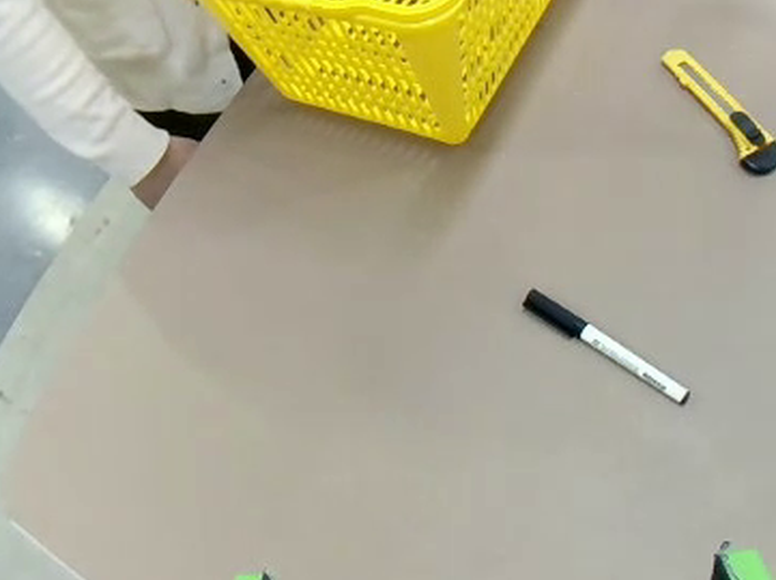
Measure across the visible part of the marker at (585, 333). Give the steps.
Real size ≈ 13.7 cm
Opposite edges: (526, 296), (688, 399)
Size in the image = √((688 − 526)² + (399 − 296)²) = 192 px
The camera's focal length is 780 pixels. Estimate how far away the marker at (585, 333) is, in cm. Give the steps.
Depth = focal length × real size ÷ size in the image = 780 × 13.7 ÷ 192 = 55.7 cm
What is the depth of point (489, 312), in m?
0.573
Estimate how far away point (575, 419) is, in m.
0.532
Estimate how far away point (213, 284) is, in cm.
62.2
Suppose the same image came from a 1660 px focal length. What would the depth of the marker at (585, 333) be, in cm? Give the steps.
Depth = focal length × real size ÷ size in the image = 1660 × 13.7 ÷ 192 = 118.4 cm
